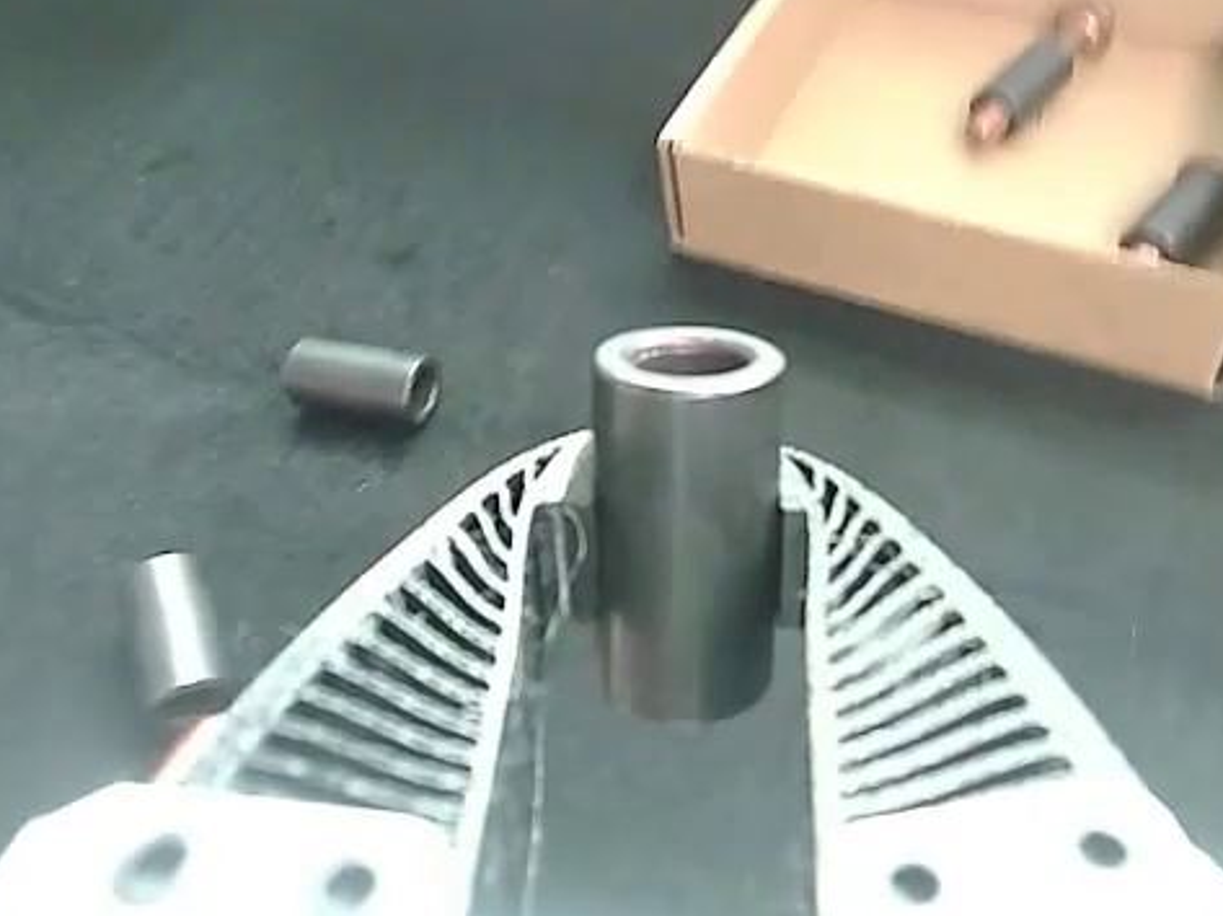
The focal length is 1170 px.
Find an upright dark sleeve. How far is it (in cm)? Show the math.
Location: (691, 513)
Edge pixels: (695, 720), (699, 327)
Apparent size = √((699 − 695)² + (720 − 327)²) = 393 px
Actual size ≈ 4.2 cm
Distance = focal length × actual size / apparent size = 1170 × 4.2 / 393 = 12.5 cm
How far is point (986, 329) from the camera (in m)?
0.303
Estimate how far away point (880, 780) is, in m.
0.085
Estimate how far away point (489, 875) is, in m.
0.079
